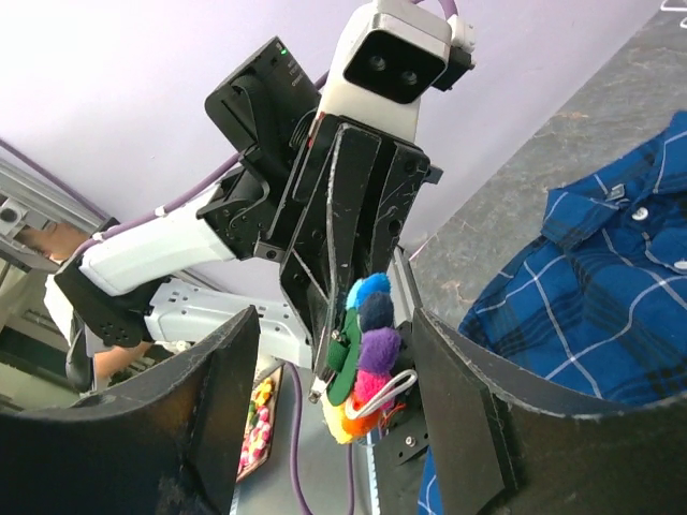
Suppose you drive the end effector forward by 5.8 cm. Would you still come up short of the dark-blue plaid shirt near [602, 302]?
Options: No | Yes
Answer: Yes
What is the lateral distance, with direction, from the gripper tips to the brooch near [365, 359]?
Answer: right: 1.1 cm
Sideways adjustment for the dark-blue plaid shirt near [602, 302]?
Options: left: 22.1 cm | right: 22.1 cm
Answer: right: 22.1 cm
